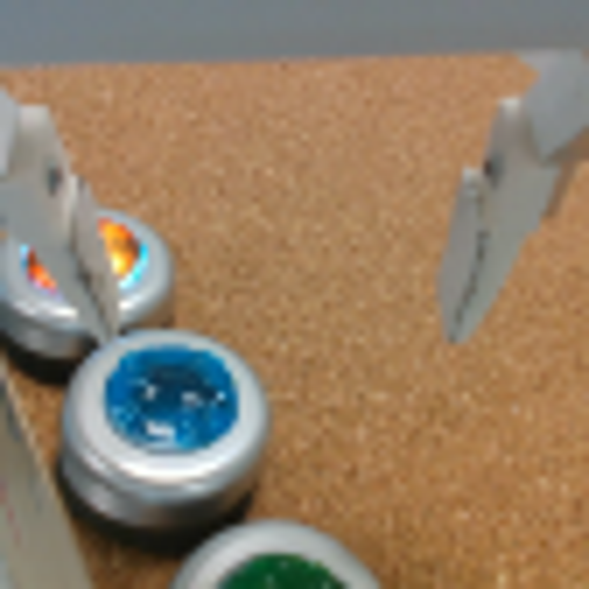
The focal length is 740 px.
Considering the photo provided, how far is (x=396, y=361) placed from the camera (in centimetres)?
31.7

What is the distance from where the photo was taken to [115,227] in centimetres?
28.4

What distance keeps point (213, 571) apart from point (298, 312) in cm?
14.5

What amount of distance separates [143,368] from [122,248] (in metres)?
0.06

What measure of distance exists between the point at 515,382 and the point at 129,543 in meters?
0.17

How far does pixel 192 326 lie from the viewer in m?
0.31

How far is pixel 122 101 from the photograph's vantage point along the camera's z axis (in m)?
0.42

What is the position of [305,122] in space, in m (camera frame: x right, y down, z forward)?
(0.002, -0.102, 0.435)

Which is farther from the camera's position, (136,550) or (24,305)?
(24,305)

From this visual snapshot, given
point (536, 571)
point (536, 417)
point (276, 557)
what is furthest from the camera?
point (536, 417)

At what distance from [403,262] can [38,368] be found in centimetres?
17.7

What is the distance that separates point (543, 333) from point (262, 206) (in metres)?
0.15

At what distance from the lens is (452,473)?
0.28 meters

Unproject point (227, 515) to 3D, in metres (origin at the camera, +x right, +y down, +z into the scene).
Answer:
(-0.024, 0.072, 0.243)

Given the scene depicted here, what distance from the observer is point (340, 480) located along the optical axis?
10.64 inches

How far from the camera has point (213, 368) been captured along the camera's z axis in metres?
0.24

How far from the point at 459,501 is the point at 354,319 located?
3.68 inches

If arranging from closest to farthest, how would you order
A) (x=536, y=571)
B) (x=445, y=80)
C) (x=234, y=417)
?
1. (x=234, y=417)
2. (x=536, y=571)
3. (x=445, y=80)

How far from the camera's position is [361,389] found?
303 mm

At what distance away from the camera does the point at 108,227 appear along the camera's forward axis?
28.2cm

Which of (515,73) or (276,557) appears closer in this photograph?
(276,557)

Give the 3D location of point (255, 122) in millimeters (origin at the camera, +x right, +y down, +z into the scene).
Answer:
(-26, -100, 426)

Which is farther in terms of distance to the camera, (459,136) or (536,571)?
(459,136)
